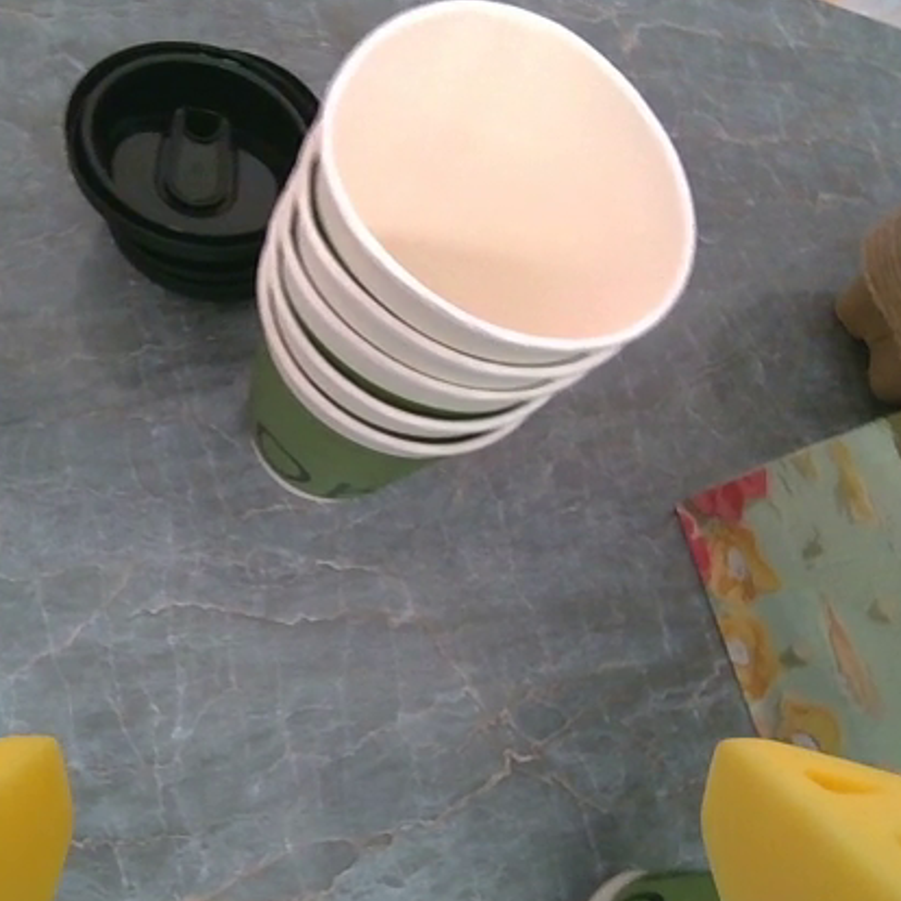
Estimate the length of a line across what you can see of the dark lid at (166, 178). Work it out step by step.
Actual size ≈ 8.4 cm
Edges: (137, 264), (213, 47)
Size in the image = √((213 - 137)² + (264 - 47)²) = 230 px
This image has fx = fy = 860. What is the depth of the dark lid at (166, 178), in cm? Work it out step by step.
Depth = focal length · actual size / size in the image = 860 · 8.4 / 230 = 31.4 cm
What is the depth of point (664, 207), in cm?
20.2
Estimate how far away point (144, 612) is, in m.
0.30
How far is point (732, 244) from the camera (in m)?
0.44
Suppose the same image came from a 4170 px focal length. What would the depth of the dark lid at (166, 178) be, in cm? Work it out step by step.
Depth = focal length · actual size / size in the image = 4170 · 8.4 / 230 = 152.3 cm
